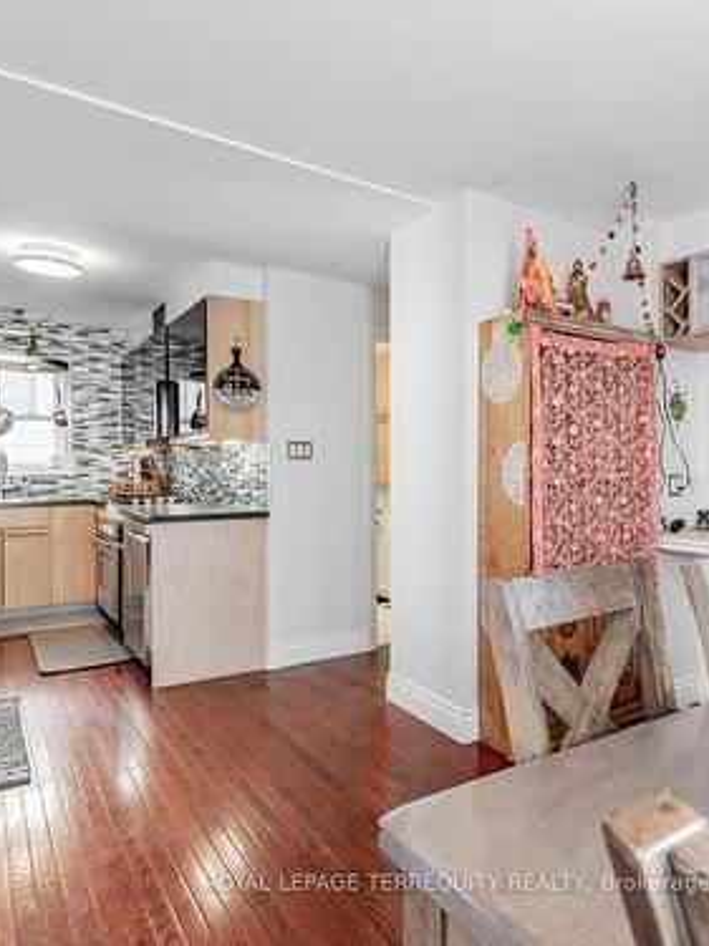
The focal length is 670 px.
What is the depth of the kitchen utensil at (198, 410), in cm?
422.3
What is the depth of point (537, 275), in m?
2.83
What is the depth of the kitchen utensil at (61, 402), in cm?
580.9
